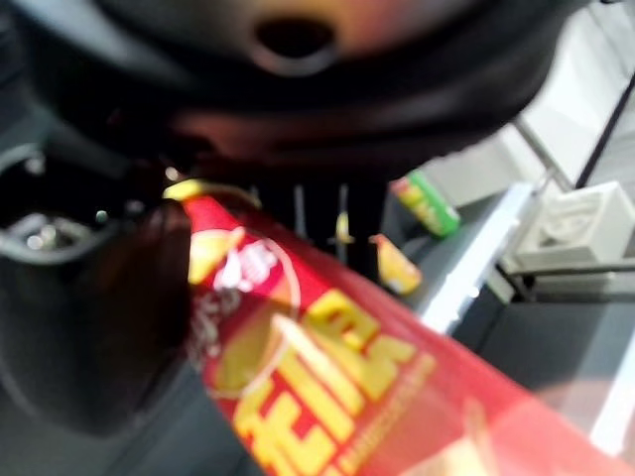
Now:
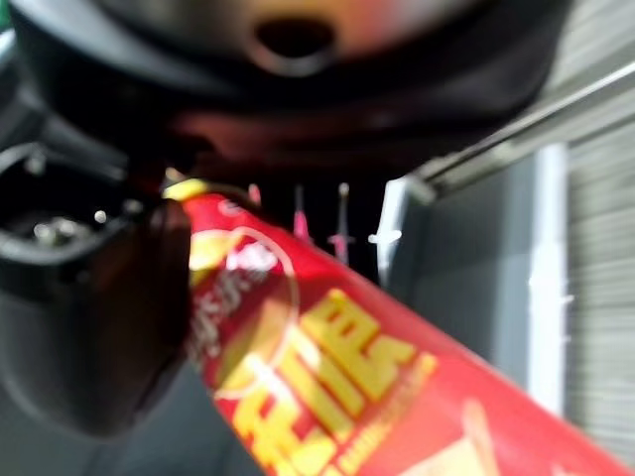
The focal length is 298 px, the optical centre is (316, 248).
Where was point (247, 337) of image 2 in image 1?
moved
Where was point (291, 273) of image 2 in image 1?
moved
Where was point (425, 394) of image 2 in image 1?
moved
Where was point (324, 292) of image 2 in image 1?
moved
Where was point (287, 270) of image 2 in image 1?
moved
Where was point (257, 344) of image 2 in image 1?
moved
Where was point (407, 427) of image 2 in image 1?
moved
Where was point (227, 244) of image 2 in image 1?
moved
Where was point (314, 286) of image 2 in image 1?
moved
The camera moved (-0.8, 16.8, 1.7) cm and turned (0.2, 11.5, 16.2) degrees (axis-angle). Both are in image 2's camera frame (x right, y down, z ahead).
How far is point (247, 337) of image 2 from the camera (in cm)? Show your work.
Same point in image 1: it moved, so can't triangulate
Depth ≈ 6.4 cm
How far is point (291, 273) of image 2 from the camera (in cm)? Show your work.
Same point in image 1: it moved, so can't triangulate
Depth ≈ 6.7 cm
